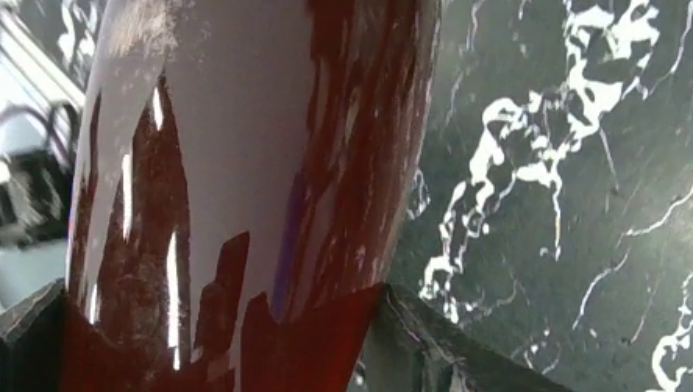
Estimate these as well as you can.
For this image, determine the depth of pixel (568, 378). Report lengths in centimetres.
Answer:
39.0 cm
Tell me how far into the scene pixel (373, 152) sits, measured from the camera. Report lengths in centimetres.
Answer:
12.3 cm
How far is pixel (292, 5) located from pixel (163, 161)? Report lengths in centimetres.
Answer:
3.5 cm
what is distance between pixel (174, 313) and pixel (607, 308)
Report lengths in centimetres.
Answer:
31.0 cm
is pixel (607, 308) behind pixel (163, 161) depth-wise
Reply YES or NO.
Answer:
YES
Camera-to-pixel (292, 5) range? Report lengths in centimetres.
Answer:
11.8 cm
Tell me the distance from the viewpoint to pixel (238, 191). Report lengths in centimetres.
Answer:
11.2 cm
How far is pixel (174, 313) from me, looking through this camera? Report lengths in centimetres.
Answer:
11.0 cm
